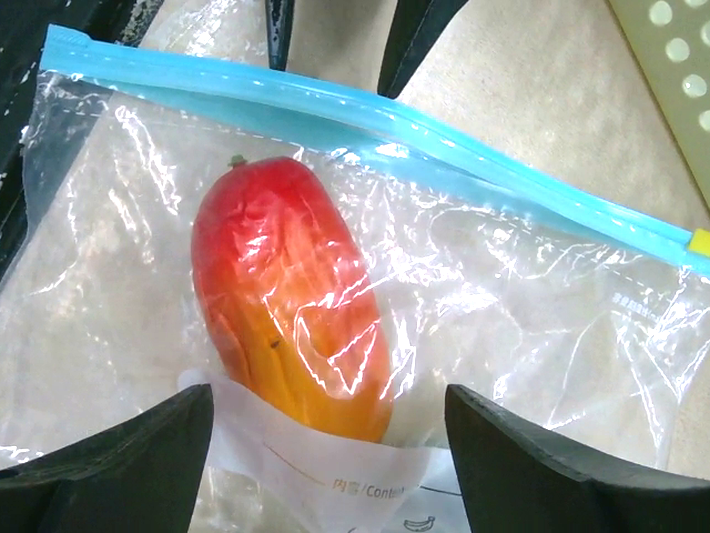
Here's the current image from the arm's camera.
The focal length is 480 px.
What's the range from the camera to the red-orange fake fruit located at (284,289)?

About 13.4 centimetres

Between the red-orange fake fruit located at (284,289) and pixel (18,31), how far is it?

About 13.2 centimetres

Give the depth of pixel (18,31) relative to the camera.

About 16.0 centimetres

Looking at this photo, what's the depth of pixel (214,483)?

About 18.5 centimetres

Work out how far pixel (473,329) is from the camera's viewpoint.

About 19.9 centimetres

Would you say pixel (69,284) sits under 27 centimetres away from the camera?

Yes

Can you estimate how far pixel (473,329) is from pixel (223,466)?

About 10.9 centimetres

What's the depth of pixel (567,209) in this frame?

About 16.8 centimetres

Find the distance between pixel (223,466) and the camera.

About 15.2 centimetres

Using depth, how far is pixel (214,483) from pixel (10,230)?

About 12.1 centimetres

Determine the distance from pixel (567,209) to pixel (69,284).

About 18.0 centimetres

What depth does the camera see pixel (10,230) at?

About 16.6 centimetres

